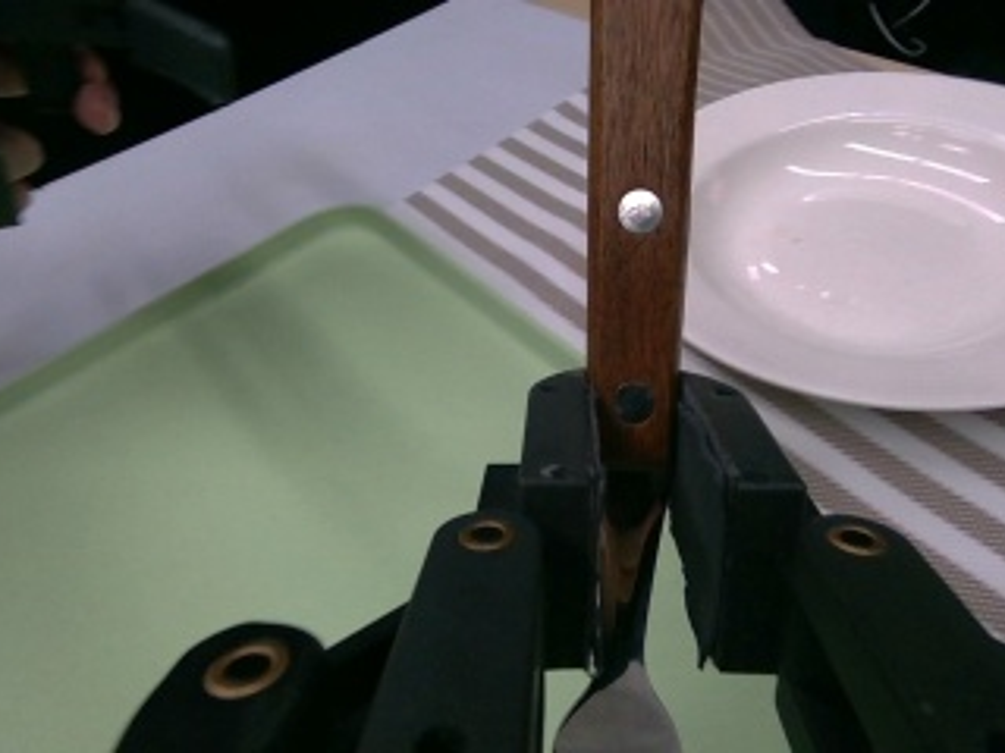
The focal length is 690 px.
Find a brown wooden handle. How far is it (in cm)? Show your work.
Pixel: (632, 368)
Edges: (590, 232), (687, 234)
Size in pixels = √((687 − 590)² + (234 − 232)²) = 97 px
True size ≈ 1.2 cm
Depth = focal length × true size / size in pixels = 690 × 1.2 / 97 = 8.5 cm
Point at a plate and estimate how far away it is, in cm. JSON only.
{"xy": [950, 252], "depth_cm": 28.4}
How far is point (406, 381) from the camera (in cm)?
28.8
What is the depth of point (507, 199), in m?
0.371
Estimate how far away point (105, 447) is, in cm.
29.0
